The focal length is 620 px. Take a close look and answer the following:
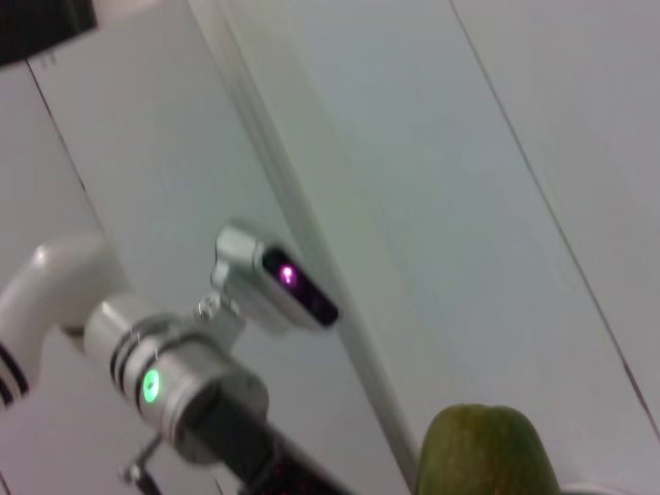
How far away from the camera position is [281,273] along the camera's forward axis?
14.38 inches

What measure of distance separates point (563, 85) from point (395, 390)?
2.376 feet

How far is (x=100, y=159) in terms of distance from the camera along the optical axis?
4.141 ft

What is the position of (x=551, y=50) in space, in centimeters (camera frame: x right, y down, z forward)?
(15.7, -14.6, 46.2)

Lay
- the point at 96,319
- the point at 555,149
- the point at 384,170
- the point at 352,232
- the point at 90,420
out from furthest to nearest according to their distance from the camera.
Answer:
the point at 90,420, the point at 352,232, the point at 384,170, the point at 555,149, the point at 96,319

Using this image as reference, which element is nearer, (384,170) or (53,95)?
(384,170)

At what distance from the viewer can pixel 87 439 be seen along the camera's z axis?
4.024ft

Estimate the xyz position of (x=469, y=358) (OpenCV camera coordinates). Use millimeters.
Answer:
(165, 136, 779)

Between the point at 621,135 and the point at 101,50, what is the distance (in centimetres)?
113.9

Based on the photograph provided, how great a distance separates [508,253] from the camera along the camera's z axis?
61.2 cm

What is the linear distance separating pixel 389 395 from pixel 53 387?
0.654m

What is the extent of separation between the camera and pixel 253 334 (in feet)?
4.111

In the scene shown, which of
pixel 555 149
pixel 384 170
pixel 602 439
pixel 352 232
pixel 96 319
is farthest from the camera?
pixel 352 232

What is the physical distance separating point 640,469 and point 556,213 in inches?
9.83

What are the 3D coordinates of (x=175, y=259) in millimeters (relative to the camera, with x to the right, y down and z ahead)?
(-322, 20, 1250)

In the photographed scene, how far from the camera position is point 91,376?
123.6cm

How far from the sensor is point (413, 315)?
2.902ft

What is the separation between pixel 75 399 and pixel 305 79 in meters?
0.785

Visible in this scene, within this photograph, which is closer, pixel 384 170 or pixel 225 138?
pixel 384 170

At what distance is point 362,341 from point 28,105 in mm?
823

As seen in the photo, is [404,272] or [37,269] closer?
[37,269]

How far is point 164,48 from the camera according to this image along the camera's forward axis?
1283mm

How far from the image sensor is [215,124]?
126.0cm
